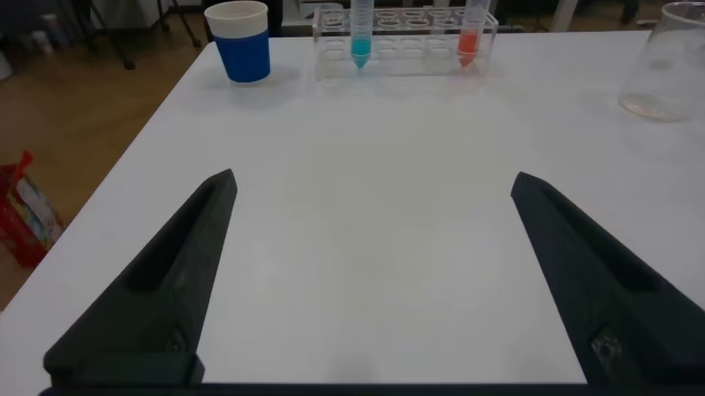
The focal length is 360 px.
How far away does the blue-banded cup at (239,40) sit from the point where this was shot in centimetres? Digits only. 43.3
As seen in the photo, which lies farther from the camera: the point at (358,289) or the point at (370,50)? point at (370,50)
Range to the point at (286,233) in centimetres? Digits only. 29.6
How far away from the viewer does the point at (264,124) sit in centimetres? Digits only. 41.5
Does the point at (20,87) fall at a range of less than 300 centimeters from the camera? Yep.
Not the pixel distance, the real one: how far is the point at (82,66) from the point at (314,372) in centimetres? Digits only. 289.4
